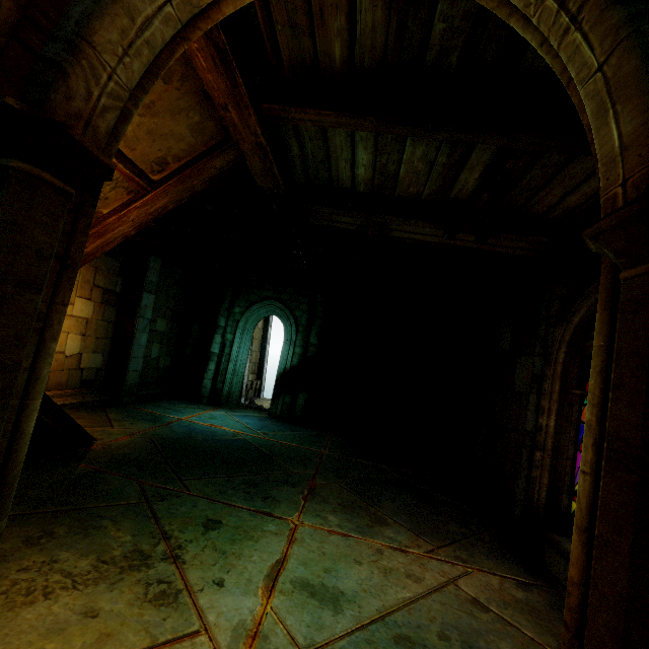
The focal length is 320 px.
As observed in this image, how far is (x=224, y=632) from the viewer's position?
113 inches

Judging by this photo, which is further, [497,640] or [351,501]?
[351,501]

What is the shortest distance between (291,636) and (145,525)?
233 cm

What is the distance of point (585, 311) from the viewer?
5.12m

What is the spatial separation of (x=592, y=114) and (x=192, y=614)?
4.44m

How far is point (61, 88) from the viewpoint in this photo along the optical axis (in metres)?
1.14

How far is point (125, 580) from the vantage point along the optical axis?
3219 millimetres

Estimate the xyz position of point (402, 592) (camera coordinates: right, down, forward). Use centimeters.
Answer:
(92, 319, 385)

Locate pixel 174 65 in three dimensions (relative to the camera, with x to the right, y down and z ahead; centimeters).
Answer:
(-122, -211, 264)

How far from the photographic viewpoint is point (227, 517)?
15.5ft

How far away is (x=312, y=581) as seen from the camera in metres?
3.74

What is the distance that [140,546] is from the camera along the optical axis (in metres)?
3.76

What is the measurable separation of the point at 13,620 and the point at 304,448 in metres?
6.76

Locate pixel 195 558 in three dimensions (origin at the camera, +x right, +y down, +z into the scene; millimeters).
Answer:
(-1489, 2691, 3736)

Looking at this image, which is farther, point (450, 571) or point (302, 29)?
point (450, 571)

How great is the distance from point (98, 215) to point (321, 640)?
4.77m

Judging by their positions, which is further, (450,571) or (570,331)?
(570,331)

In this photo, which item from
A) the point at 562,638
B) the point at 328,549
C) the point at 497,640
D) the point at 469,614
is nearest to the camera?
the point at 562,638

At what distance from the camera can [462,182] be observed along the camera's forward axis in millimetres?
4105

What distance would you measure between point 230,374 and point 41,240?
11.7 meters

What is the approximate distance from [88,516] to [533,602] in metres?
5.78

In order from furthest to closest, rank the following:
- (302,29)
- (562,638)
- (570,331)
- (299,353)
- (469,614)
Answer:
1. (299,353)
2. (570,331)
3. (469,614)
4. (302,29)
5. (562,638)

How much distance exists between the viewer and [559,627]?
3.80 m
